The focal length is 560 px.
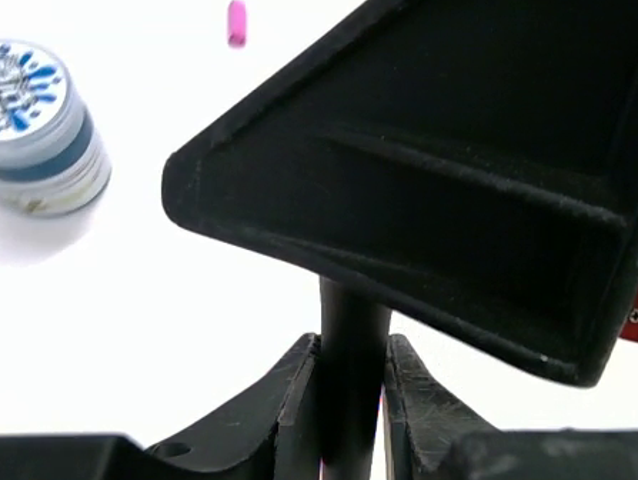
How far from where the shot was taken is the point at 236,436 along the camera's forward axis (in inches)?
3.08

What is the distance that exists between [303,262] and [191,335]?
0.760ft

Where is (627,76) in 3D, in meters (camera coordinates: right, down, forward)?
(0.040, -0.022, 0.071)

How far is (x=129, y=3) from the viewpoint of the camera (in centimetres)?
41.0

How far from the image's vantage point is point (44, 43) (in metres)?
0.39

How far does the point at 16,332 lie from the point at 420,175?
28.8 centimetres

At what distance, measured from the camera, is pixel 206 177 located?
0.326 ft

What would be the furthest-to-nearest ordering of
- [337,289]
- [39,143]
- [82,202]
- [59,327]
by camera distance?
1. [82,202]
2. [59,327]
3. [39,143]
4. [337,289]

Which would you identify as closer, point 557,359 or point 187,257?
point 557,359

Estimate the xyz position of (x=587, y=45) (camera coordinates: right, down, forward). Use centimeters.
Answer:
(3.5, -2.6, 7.1)

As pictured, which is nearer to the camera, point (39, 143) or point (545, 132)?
point (545, 132)

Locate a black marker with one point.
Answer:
(347,466)

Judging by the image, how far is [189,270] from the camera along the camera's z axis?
326 millimetres

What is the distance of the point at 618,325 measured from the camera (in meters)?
0.07

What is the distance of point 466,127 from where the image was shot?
0.08m

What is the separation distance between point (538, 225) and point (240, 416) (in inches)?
2.14

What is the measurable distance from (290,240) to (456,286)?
2.9 cm

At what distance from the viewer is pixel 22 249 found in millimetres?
326
